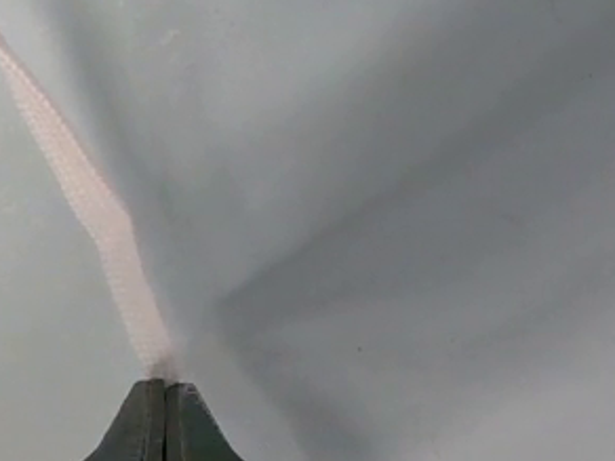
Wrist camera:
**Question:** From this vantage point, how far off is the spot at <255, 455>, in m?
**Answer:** Its depth is about 0.169 m.

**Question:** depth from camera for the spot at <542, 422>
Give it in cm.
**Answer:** Close to 16.8 cm.

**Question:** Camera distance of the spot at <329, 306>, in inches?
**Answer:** Around 6.3 in.

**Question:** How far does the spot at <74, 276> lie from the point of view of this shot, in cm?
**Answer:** 15.7 cm from the camera.

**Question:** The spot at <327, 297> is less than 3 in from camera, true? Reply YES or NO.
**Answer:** NO

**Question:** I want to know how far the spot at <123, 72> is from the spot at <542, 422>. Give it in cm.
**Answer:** It's about 10.5 cm.

